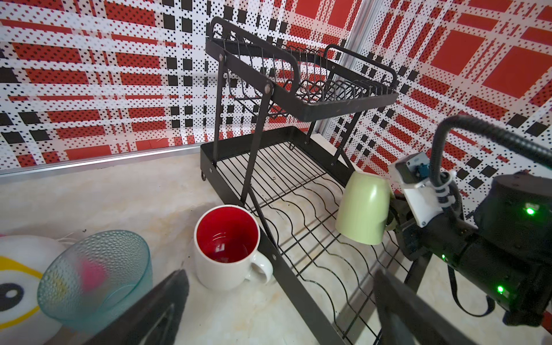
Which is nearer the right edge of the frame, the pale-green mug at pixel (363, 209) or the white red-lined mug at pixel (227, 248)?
the pale-green mug
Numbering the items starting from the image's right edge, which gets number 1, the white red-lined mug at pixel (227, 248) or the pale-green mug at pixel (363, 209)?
the pale-green mug
